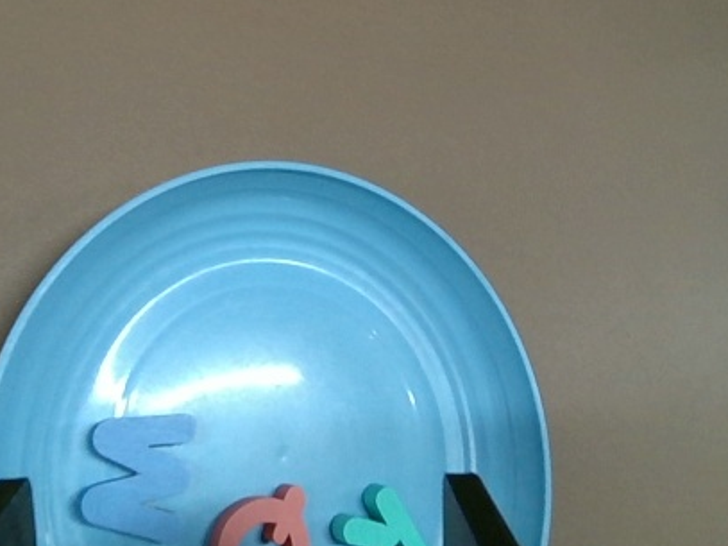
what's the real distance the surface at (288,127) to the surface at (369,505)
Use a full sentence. The Euclidean distance from the surface at (288,127) to the surface at (369,505) measures 5.7 inches.
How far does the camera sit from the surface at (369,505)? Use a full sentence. The surface at (369,505) sits 9.7 inches from the camera.
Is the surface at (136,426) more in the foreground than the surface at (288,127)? Yes.
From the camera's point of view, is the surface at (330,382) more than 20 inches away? No.
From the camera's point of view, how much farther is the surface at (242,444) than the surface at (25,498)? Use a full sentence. Measured from the camera, the surface at (242,444) sits behind the surface at (25,498) by 3.6 inches.
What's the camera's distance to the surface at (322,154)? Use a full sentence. The surface at (322,154) is at a depth of 10.9 inches.
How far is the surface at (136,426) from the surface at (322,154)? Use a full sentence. A straight line from the surface at (136,426) to the surface at (322,154) would be 5.0 inches long.
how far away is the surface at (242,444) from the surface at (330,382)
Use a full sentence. A straight line from the surface at (330,382) to the surface at (242,444) would be 1.6 inches long.
